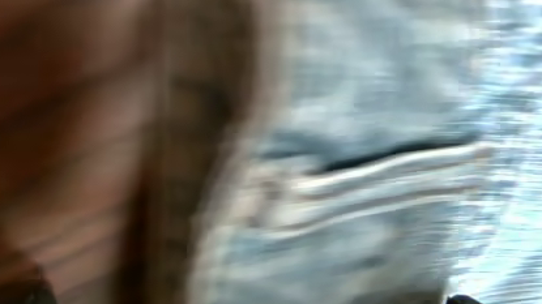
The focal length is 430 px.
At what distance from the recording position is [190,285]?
0.11 metres

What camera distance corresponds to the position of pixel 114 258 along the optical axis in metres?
0.10

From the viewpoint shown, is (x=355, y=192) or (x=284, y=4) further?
(x=355, y=192)

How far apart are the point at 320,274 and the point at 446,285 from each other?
1.96 inches

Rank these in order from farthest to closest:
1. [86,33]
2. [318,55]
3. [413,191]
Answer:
[413,191] → [318,55] → [86,33]

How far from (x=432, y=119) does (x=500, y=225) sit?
52 mm

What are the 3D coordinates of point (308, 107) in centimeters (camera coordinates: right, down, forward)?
(0.9, -1.1, 10.6)

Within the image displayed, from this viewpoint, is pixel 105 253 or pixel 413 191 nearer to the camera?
pixel 105 253

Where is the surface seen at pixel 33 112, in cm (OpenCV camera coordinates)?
(-4.8, -0.8, 8.4)

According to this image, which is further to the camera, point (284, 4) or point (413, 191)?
point (413, 191)

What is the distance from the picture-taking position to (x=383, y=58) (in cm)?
11.1

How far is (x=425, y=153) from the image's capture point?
124 millimetres

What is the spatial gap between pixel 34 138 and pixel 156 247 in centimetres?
3.7

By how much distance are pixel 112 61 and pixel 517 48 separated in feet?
0.37

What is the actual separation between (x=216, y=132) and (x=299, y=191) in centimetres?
2.8

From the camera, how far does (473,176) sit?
0.440 feet

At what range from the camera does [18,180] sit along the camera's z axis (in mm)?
86

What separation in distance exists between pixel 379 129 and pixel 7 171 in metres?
0.09

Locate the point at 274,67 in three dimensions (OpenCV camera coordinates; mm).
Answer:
(1, -20, 100)

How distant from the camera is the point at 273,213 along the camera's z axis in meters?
0.11

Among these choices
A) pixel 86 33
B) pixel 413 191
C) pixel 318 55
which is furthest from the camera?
pixel 413 191

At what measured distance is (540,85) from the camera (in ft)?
0.44

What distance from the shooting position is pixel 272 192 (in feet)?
0.36
